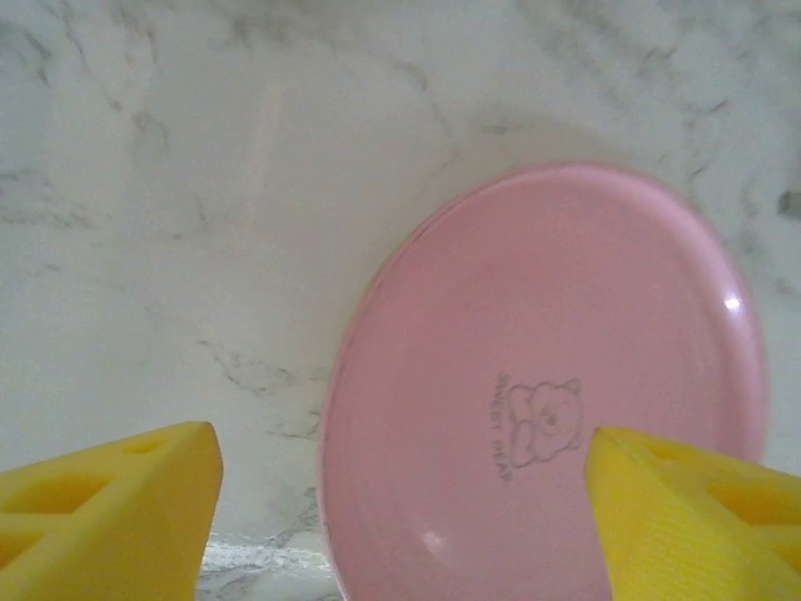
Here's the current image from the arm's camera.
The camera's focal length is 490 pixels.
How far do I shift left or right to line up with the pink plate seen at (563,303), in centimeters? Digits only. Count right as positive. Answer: 6.9
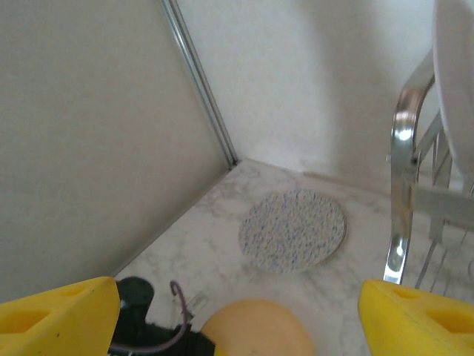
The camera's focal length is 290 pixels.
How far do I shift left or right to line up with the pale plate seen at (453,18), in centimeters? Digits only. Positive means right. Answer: 17.6
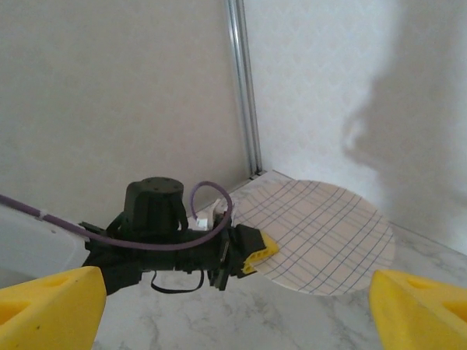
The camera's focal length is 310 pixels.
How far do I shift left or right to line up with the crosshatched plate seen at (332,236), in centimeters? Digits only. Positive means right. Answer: 15.0
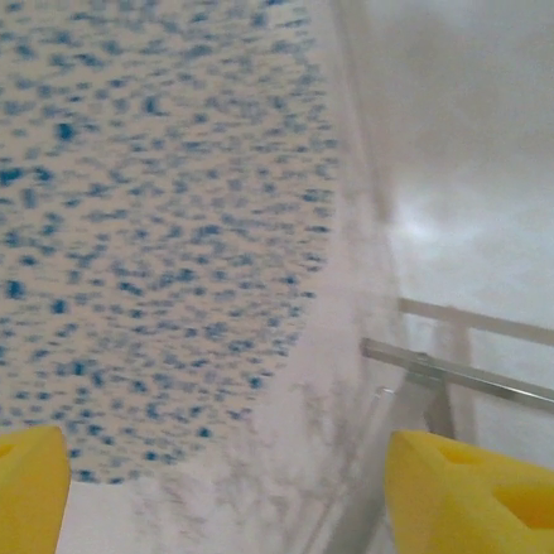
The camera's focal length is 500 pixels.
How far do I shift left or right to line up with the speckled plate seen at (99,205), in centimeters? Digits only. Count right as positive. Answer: -5.1
